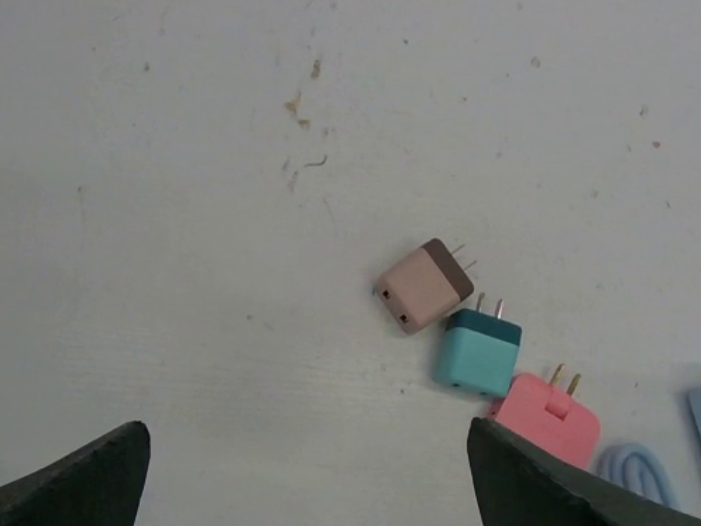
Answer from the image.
Operator: If this photo were flipped vertically, would the pink plug at (539, 411) appear on the right or left side of the gripper?
Robot: right
Operator: If each half of the frame held a separate inventory, which half's inventory, right or left, would be missing the teal plug at (480, 346)?
Robot: left
